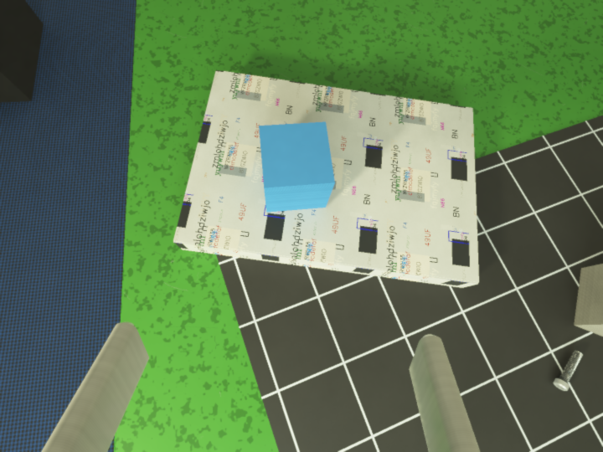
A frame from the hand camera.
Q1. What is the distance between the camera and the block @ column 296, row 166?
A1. about 22.6 centimeters

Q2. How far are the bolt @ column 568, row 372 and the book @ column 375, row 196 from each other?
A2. about 20.0 centimeters

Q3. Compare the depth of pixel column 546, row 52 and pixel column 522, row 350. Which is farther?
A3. pixel column 546, row 52

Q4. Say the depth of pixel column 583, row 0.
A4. about 39.5 centimeters

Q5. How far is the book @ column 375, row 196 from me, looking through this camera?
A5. about 27.4 centimeters

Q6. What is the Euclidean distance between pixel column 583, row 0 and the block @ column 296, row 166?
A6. about 43.6 centimeters

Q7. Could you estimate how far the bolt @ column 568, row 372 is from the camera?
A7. about 26.0 centimeters

